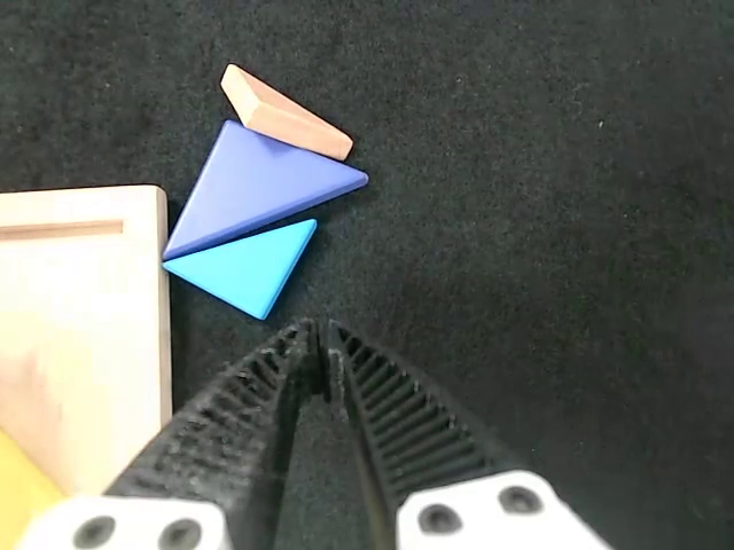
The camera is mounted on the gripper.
Measure the straight-line distance from the light blue triangle at (247, 267) to point (195, 124). In centimeters, please. No need to be exact.
Answer: 6
Say which is nearer to the lens: point (69, 442) or point (510, 507).
Answer: point (510, 507)
How much is the distance from point (76, 383) to point (263, 386) (centimeters)? No need to be exact.
Answer: 9
What is the depth value of the light blue triangle at (247, 267) (centimeters)? No need to be exact.
Answer: 16
What distance is point (491, 226) from the camera at (centimeters)? No need to be exact.
Answer: 17
distance camera point (76, 383)
In centimeters, please. No need to be exact.
Answer: 16
Tell me the distance from the viewpoint to point (405, 151). In centimeters, please. No need to be exact.
Answer: 17
Does the camera see point (263, 386) from a shorter distance than point (195, 124)?
Answer: yes
